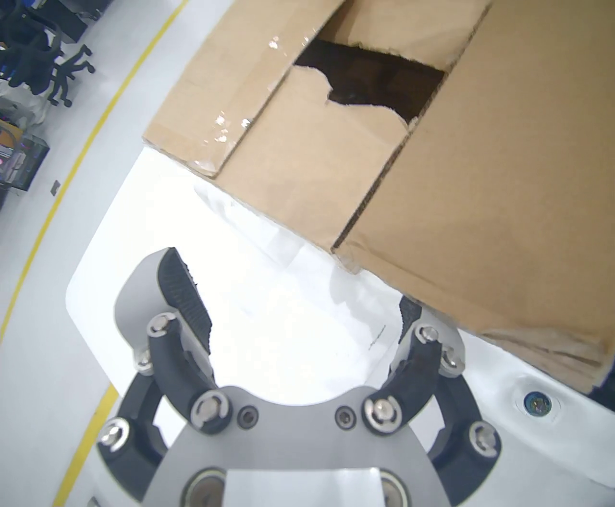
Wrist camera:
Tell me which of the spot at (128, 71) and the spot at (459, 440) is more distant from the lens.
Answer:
The spot at (128, 71)
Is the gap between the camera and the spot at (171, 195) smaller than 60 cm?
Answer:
Yep
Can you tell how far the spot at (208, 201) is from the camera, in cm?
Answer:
40.3 cm
